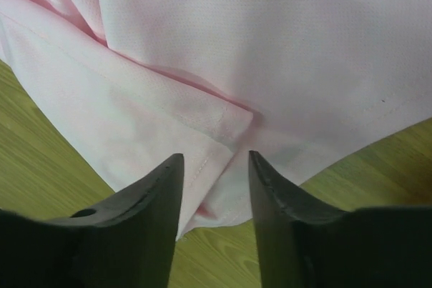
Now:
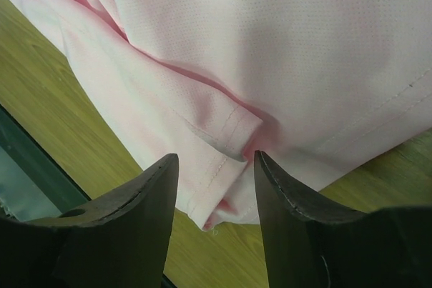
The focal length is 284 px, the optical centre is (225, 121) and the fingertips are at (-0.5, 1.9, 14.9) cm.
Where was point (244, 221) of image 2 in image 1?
[223, 224]
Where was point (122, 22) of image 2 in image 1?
[105, 28]
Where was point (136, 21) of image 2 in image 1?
[123, 29]
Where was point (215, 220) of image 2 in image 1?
[189, 226]
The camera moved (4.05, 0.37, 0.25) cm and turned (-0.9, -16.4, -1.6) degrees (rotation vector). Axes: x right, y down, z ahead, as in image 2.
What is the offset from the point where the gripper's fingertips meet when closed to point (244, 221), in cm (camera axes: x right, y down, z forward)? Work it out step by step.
In image 1: (223, 224)
Lens distortion: small
Without the rotation = (223, 224) rotated by (0.9, 16.4, 1.6) degrees = (303, 224)
Disparity in x = 303 - 244 = 59 px
Pixels from centre = 303 - 225 = 78 px
Depth = (focal length × move right - pixels from centre × move ahead) / disparity = (284 × 4.05 - 78 × 0.25) / 59 = (1150.2 - 19.5) / 59 = 1130.7 / 59 = 19.2 cm
Right of the camera = (x - centre x) × depth / focal length = (244 - 225) × 19.2 / 284 = 1.3 cm
Down from the camera = (y - centre y) × depth / focal length = (221 - 121) × 19.2 / 284 = 6.8 cm
From the fingertips = (right, down, depth) - fingertips = (1.3, 6.8, 19.2) - (-0.5, 1.9, 14.9) = (1.8, 4.9, 4.3) cm
Between the fingers? no
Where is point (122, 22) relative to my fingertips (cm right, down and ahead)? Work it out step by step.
In image 1: (105, 28)
Lens distortion: small
Without the rotation = (105, 28) rotated by (0.9, 16.4, 1.6) degrees = (195, 28)
Disparity in x = 195 - 122 = 73 px
Pixels from centre = 195 - 225 = -30 px
Depth = (focal length × move right - pixels from centre × move ahead) / disparity = (284 × 4.05 - (-30) × 0.25) / 73 = (1150.2 - (-7.5)) / 73 = 1157.7 / 73 = 15.9 cm
Right of the camera = (x - centre x) × depth / focal length = (122 - 225) × 15.9 / 284 = -5.8 cm
Down from the camera = (y - centre y) × depth / focal length = (22 - 121) × 15.9 / 284 = -5.5 cm
From the fingertips = (right, down, depth) - fingertips = (-5.8, -5.5, 15.9) - (-0.5, 1.9, 14.9) = (-5.3, -7.4, 1.0) cm
Between the fingers? no
